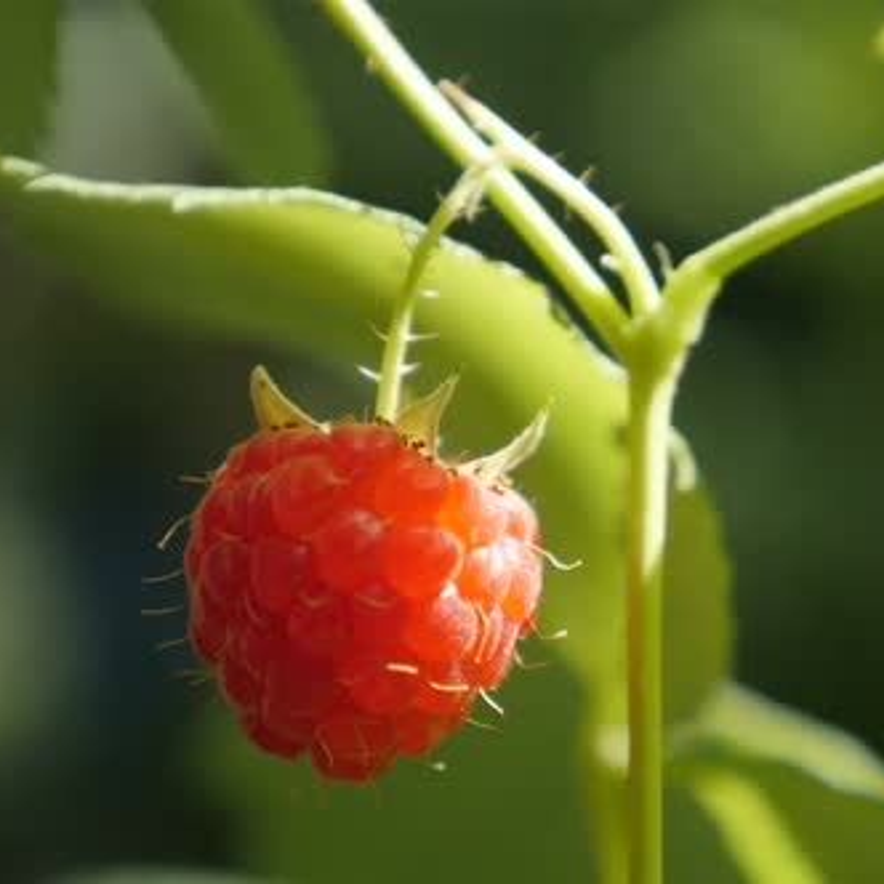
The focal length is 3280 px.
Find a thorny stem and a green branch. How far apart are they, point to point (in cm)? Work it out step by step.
Thorny stem: pixel (414, 291), depth ≈ 14.3 cm
Green branch: pixel (568, 195), depth ≈ 13.9 cm
Offset in the image plane ≈ 0.8 cm
Depth offset = 14.3 - 13.9 = 0.4 cm
Distance = √(offset in the image plane² + depth offset²) = √(0.8² + 0.4²) = 0.9 cm
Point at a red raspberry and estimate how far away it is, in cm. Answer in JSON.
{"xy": [355, 584], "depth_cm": 15.0}
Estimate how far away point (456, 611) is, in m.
0.15
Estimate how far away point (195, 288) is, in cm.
16.6
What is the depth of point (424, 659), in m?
0.15
